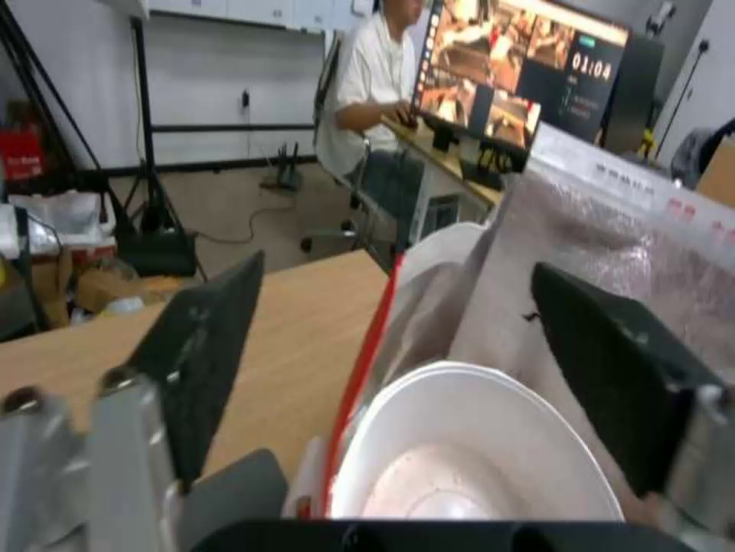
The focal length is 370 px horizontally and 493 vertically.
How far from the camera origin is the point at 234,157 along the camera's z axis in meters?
2.833

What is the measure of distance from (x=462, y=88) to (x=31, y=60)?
7.029 ft

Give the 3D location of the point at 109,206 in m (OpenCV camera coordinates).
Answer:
(-1.348, -0.280, 1.931)

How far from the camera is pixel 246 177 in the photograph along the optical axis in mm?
2883

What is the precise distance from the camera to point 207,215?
2.401 metres

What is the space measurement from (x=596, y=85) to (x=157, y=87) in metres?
2.432

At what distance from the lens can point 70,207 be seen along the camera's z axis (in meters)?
1.458

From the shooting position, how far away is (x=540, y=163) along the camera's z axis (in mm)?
338

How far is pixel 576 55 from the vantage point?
45.78 inches

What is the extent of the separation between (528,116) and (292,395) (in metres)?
1.087

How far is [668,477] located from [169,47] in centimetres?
281.2

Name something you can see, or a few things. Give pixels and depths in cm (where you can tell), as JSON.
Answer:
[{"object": "bag", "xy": [612, 231], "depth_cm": 33.9}, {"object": "white round bowl", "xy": [475, 452]}]

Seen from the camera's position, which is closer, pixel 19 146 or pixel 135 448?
pixel 135 448

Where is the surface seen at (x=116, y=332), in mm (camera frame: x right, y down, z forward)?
(-358, 58, 528)

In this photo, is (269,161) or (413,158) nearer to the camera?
(413,158)

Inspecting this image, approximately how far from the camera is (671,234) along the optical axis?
1.046 ft

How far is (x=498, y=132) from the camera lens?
4.100 ft

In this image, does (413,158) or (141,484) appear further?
(413,158)
